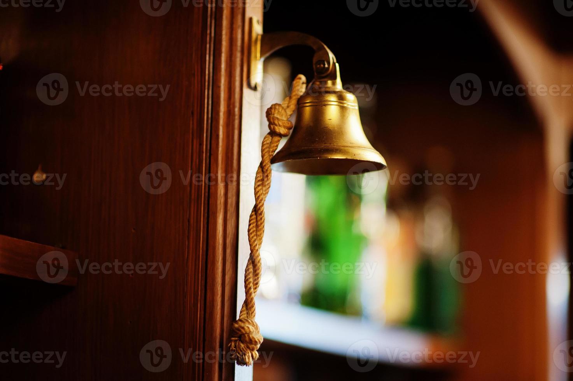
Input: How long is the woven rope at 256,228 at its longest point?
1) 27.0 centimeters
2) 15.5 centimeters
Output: 1
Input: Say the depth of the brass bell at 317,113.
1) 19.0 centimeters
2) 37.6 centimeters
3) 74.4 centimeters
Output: 3
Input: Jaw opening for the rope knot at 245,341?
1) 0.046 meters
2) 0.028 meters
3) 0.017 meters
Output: 2
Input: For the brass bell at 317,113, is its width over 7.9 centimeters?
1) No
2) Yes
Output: 2
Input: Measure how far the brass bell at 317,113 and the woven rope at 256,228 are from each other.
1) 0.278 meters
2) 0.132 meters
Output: 2
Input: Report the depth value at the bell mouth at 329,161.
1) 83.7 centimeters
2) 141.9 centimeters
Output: 1
